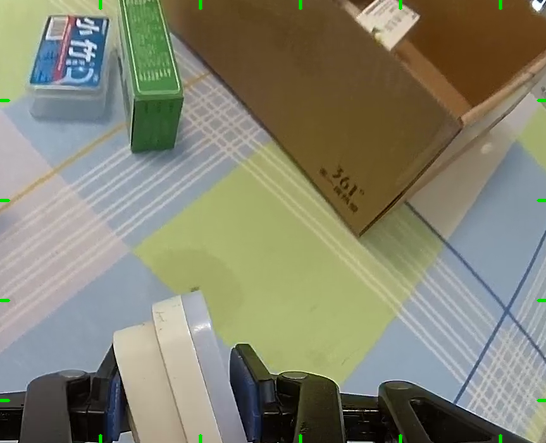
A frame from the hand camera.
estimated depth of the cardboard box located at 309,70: 10.7 inches
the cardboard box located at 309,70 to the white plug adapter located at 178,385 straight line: 8.5 inches
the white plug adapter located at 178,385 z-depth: 4.1 inches
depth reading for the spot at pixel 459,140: 9.9 inches
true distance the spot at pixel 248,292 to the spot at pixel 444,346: 5.7 inches
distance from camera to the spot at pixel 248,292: 11.2 inches
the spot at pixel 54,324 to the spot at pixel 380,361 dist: 7.9 inches
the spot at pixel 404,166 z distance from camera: 10.0 inches
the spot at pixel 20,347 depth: 9.0 inches
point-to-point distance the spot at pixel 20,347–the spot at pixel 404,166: 9.3 inches
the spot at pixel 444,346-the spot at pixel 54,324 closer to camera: The spot at pixel 54,324
